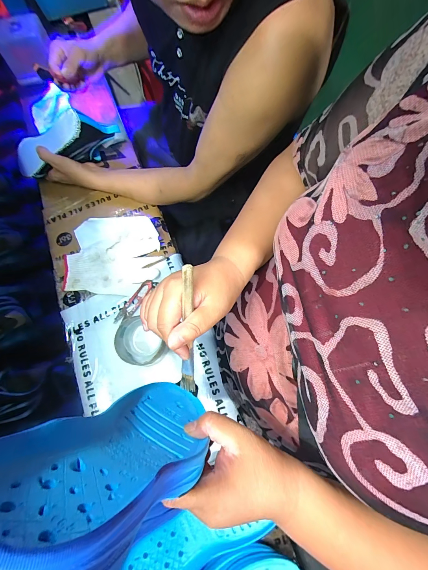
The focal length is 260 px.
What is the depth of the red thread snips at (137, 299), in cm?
49.9
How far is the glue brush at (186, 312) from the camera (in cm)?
26.9
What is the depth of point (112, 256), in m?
0.52
